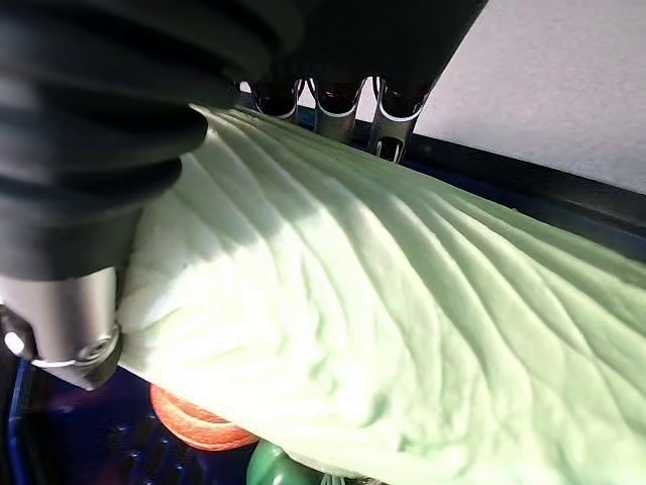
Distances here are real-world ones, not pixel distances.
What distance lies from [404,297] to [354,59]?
69 mm

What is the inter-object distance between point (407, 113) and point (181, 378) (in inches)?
5.09

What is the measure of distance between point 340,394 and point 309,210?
2.32 inches

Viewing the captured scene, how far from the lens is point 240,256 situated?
0.321 feet

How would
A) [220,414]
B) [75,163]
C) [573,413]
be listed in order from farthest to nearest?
[220,414]
[573,413]
[75,163]

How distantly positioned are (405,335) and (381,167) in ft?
0.186

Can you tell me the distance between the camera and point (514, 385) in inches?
3.69

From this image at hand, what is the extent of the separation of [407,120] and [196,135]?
0.091 meters

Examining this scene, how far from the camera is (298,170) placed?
10.3 centimetres

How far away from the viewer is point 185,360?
0.108 meters

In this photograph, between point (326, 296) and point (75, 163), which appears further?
point (326, 296)

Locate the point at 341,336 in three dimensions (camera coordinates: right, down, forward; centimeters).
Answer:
(1.1, 2.4, 9.7)

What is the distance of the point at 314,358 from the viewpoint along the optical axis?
99 mm

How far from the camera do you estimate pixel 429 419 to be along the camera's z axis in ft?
0.322

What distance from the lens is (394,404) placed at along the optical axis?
0.324 ft

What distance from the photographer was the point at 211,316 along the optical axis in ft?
0.331

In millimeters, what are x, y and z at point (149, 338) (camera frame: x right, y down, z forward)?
(-53, 27, 108)

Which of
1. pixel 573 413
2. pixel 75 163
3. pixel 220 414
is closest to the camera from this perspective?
pixel 75 163

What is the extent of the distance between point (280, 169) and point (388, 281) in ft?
0.160

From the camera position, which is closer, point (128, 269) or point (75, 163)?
point (75, 163)

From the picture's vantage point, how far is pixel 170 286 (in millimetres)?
101

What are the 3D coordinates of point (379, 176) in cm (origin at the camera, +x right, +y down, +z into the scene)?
(2.4, -2.7, 10.7)
